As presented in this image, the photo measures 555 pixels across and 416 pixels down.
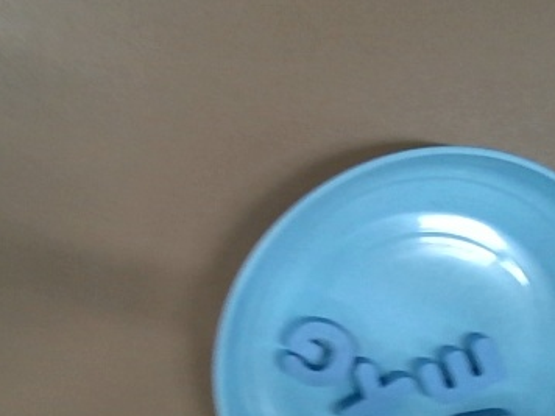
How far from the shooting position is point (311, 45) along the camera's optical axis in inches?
10.62

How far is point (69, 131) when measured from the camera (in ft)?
0.881

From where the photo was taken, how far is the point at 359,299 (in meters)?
0.279

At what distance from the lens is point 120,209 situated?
0.898 feet

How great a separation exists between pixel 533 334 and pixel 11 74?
0.874 ft

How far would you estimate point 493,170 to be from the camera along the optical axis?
0.851 feet

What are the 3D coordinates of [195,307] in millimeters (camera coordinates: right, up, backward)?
(-38, -47, -281)

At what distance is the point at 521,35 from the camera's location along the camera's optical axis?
0.274m

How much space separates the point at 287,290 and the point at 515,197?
0.109 metres

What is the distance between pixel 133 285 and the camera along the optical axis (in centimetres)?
27.8

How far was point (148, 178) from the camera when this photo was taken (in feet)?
0.895

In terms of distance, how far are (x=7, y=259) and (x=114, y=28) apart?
0.374 feet

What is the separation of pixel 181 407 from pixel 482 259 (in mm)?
159

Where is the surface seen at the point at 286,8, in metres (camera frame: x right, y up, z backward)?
(0.004, 0.086, -0.268)

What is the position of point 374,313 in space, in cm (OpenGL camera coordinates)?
(4.5, -5.0, -28.0)

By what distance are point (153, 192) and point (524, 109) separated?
0.567 feet

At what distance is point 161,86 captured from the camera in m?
0.269

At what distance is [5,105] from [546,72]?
0.242 metres
